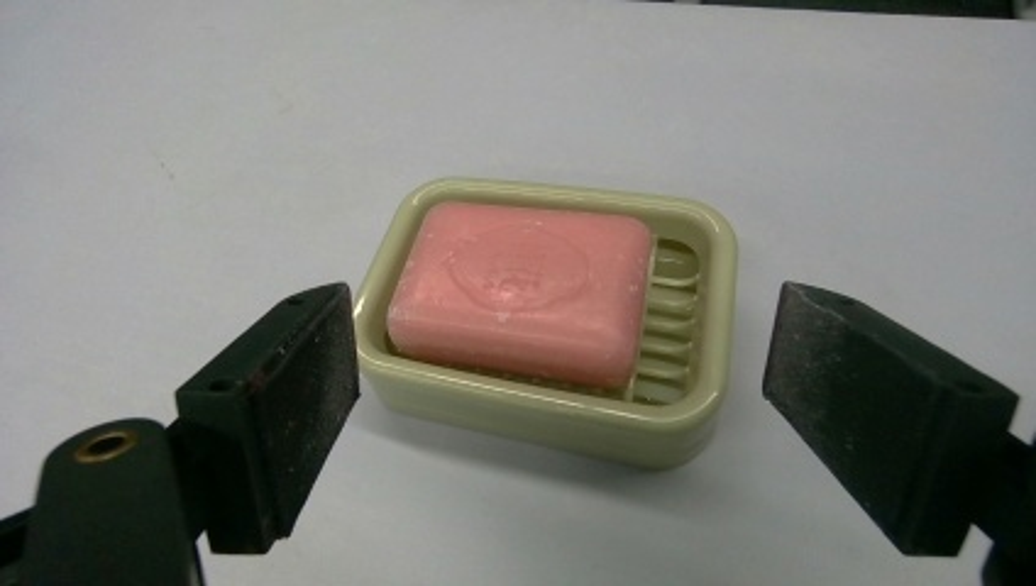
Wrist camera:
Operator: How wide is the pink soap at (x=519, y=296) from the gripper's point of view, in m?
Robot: 0.074 metres
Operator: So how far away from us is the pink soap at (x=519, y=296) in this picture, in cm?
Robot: Depth: 15.7 centimetres.
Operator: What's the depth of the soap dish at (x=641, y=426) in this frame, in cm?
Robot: The soap dish at (x=641, y=426) sits about 14.5 centimetres away.
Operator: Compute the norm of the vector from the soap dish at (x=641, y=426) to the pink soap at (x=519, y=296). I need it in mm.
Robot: That's roughly 50 millimetres.
